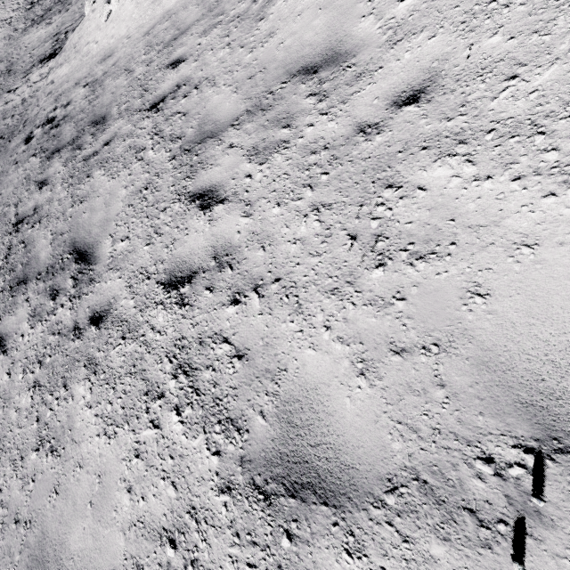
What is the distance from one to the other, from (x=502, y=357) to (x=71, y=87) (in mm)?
13604

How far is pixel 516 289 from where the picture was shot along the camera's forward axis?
1.65m

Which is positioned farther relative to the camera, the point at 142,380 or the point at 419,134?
the point at 142,380

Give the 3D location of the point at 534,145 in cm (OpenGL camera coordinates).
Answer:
(158, 88, -181)

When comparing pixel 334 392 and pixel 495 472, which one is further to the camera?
pixel 334 392

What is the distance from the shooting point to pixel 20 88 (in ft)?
59.1

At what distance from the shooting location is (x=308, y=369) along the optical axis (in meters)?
2.09

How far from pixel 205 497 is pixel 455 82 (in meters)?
3.71

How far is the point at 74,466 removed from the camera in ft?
9.34

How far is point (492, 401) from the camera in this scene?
5.10 feet

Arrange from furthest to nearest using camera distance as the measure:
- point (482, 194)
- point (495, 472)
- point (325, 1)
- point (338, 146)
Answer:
1. point (325, 1)
2. point (338, 146)
3. point (482, 194)
4. point (495, 472)

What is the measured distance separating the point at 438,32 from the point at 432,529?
3614mm

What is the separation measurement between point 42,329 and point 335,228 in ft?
14.4

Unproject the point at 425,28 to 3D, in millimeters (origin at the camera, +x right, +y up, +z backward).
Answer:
(1242, 2275, -2523)

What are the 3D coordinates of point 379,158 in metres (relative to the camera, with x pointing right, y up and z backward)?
(0.81, 1.07, -2.43)

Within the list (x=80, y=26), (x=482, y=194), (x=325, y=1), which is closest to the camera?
(x=482, y=194)

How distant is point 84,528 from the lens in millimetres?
2516

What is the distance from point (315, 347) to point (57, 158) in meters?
8.25

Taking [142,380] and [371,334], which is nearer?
[371,334]

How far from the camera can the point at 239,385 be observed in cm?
231

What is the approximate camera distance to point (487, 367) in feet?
5.30

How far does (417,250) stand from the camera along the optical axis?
2.03 meters

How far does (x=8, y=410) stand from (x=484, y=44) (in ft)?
20.8
